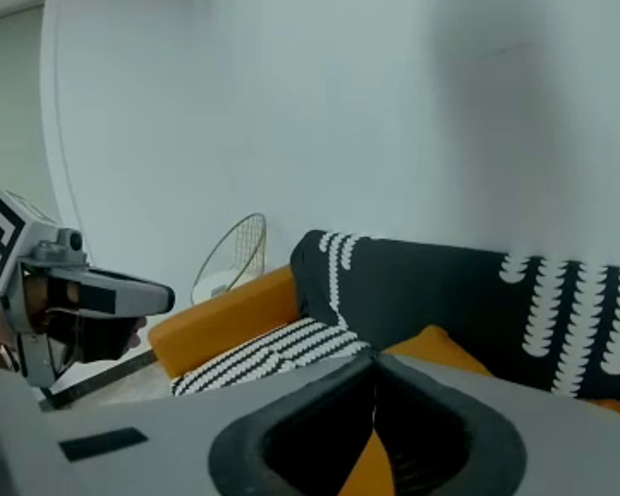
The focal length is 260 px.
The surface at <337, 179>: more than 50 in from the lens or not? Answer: no
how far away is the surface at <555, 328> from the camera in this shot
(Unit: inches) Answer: 11.4 in
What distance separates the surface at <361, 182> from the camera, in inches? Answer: 26.4 in
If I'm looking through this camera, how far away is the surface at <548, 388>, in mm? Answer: 297 mm
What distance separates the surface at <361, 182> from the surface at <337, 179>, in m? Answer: 0.100 m
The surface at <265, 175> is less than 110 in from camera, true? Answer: yes
